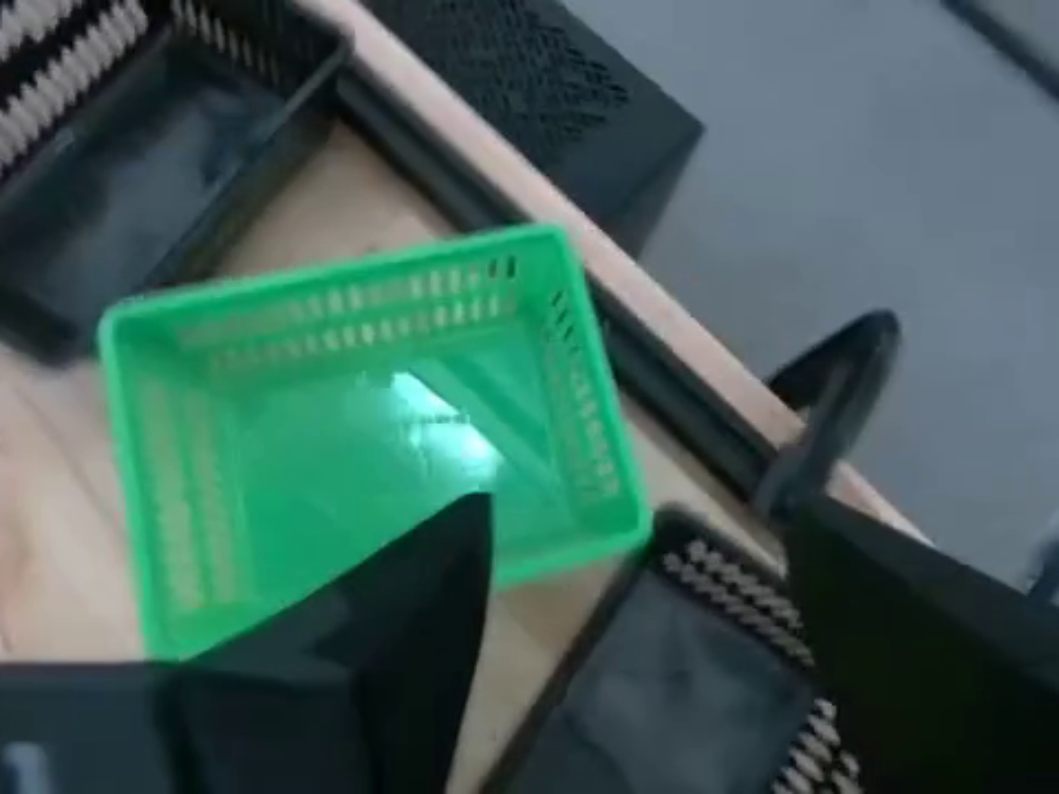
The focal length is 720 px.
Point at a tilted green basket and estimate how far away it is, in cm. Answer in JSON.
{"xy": [369, 420], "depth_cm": 27.9}
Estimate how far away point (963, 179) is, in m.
1.262
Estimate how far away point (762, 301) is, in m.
1.133
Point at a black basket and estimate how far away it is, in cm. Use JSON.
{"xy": [700, 660], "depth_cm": 27.3}
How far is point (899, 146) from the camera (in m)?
1.256
